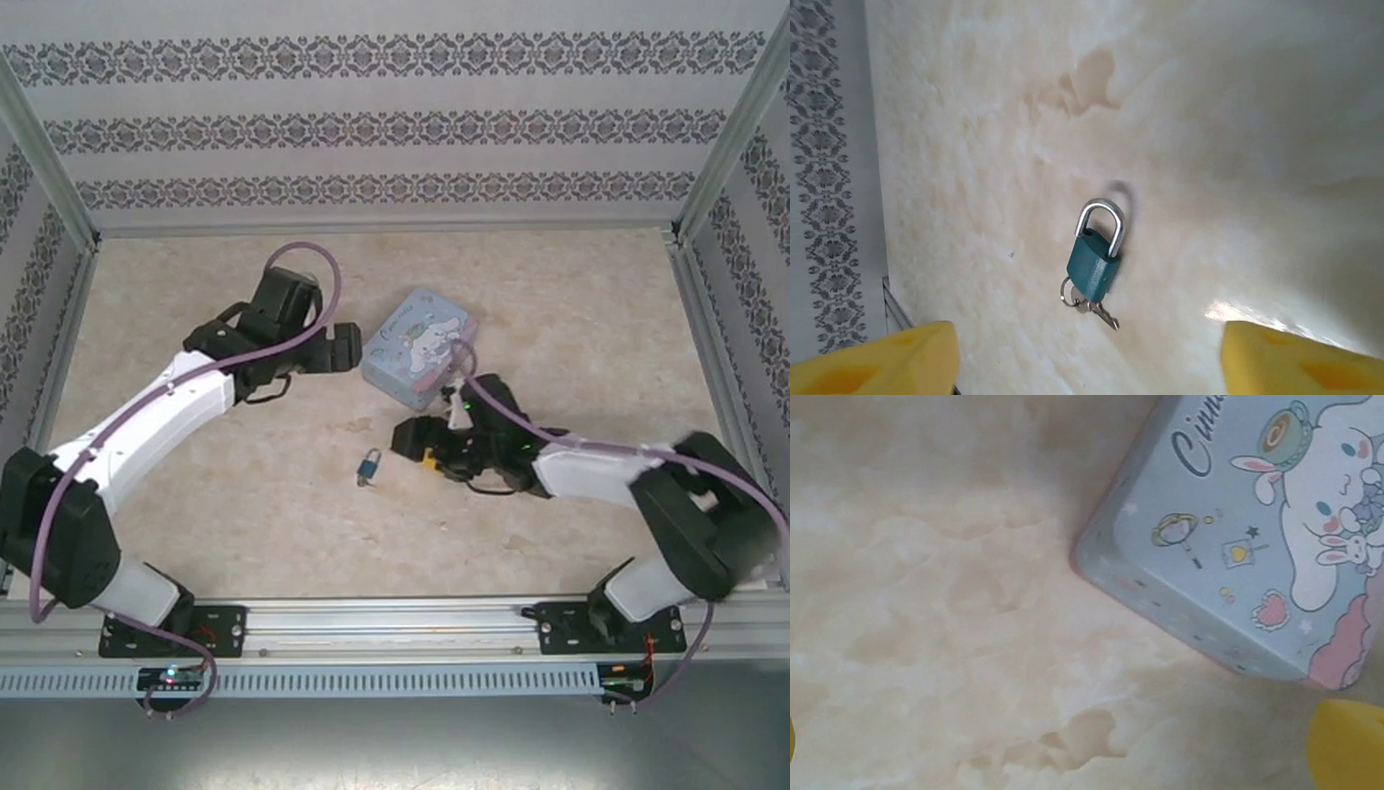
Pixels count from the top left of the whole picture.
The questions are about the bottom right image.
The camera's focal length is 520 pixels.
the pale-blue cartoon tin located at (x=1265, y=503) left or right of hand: Right.
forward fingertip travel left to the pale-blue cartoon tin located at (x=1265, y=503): 14 centimeters.
